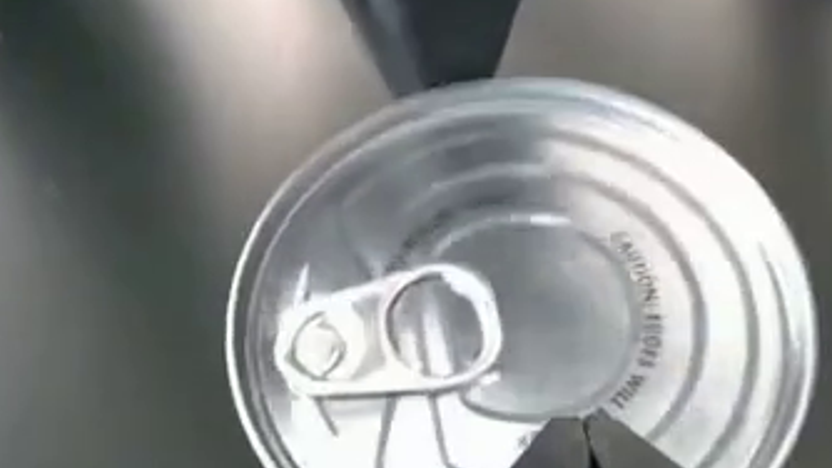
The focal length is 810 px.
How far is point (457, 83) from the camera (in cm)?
13.6
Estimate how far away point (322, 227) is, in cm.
12.0
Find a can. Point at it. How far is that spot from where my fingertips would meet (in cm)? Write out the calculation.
Where the fingertips would meet: pixel (590, 459), depth ≈ 11.0 cm
Can: pixel (524, 265), depth ≈ 11.9 cm
Ahead = object depth - fingertip depth = 11.9 - 11.0 = 0.9 cm
Right of the fingertips ≈ -0.9 cm
Down from the fingertips ≈ -2.7 cm
Straight-line distance = √(ahead² + right² + down²) = √(0.9² + (-0.9)² + (-2.7)²) = 3.0 cm
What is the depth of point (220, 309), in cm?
14.9
